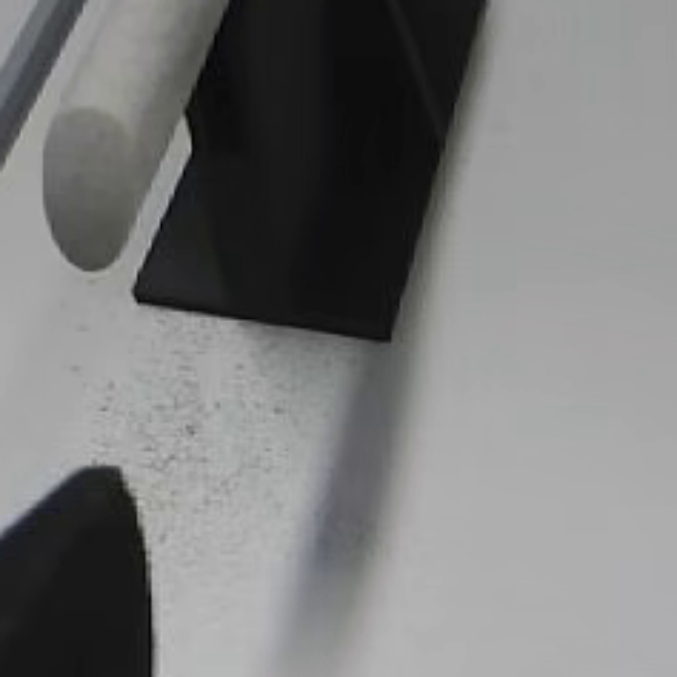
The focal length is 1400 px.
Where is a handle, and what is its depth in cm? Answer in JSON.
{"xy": [132, 87], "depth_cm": 26.7}
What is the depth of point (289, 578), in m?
0.368
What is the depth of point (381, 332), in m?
0.413
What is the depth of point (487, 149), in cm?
46.2
